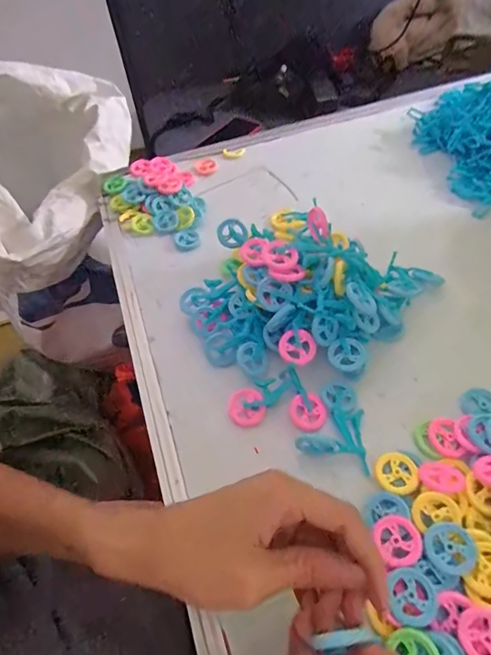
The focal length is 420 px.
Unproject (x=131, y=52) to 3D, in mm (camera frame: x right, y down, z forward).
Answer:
(-252, -612, 925)

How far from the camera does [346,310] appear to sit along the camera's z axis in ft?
1.105

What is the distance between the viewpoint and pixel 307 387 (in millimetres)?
339

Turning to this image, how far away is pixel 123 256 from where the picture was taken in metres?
0.465

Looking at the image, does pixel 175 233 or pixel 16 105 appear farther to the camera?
pixel 16 105

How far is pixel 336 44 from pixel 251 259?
0.888m

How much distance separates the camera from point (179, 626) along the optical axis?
0.258 m

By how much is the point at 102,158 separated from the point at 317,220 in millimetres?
370

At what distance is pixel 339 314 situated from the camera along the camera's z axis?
334mm

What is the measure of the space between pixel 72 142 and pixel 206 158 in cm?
34.5

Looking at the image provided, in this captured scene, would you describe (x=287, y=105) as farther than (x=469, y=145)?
Yes

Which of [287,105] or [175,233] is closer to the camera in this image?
[175,233]

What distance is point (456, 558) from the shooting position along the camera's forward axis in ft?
0.845

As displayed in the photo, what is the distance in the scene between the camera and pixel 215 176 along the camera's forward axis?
0.543 m

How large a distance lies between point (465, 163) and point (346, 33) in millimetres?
705

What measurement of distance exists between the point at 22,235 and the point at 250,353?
0.335 m

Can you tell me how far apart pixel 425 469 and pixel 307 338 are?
12.7cm

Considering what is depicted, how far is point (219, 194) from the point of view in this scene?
1.712 feet

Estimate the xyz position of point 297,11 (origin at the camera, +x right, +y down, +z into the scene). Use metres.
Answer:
(0.109, -0.665, 0.875)

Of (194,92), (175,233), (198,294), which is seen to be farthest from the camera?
(194,92)

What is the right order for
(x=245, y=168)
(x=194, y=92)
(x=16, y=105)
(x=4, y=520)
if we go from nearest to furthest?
(x=4, y=520) → (x=245, y=168) → (x=16, y=105) → (x=194, y=92)

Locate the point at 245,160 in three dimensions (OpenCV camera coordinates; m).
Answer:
(0.000, -0.225, 0.561)

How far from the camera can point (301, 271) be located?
1.124 ft
